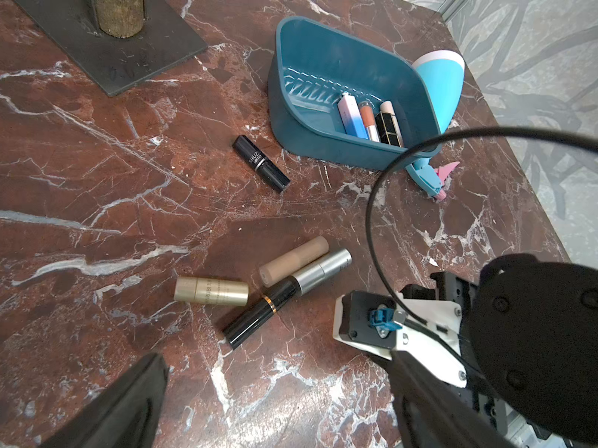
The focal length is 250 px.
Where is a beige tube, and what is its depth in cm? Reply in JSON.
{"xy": [293, 263], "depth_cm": 26.0}
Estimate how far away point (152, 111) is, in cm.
27.4
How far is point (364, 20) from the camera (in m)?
0.507
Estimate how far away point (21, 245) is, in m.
0.197
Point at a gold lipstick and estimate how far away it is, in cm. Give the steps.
Pixel: (211, 295)
Edges: (175, 288), (249, 294)
Apparent span = sqrt((249 - 175)^2 + (294 - 288)^2) = 74 px
True span ≈ 6.4 cm
Distance = focal length * true span / apparent span = 250 * 6.4 / 74 = 21.6 cm
